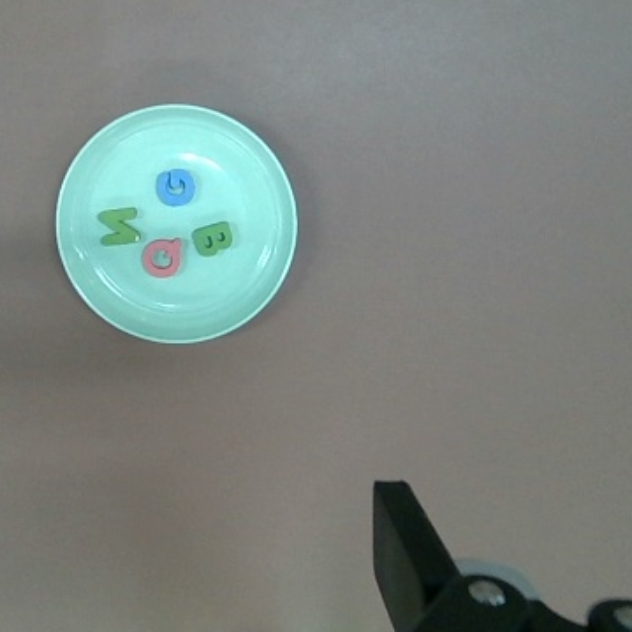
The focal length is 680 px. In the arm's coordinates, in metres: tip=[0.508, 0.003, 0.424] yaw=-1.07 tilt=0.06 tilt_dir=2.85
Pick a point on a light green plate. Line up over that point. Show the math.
Light green plate: pixel (175, 205)
Going straight down, the gripper lands at: (220, 239)
Gap right in the image ~ -0.038 m
Gap up in the image ~ 0.030 m
Image right, in the arm's axes = (cos(yaw), sin(yaw)) = (cos(-1.07), sin(-1.07)) = (0.480, -0.877)
Image up, in the arm's axes = (-sin(yaw), cos(yaw)) = (0.877, 0.480)
Move = gap right * image right + gap up * image up = -0.038 * (0.480, -0.877) + 0.030 * (0.877, 0.480) = (0.008, 0.048) m
New position = tip + move = (0.508, 0.003) + (0.008, 0.048) = (0.516, 0.051) m
Length of the move = sqrt(0.008**2 + 0.048**2) = 0.049 m
Already lined up (within 0.02 m)? 0.049 >= 0.02, so no
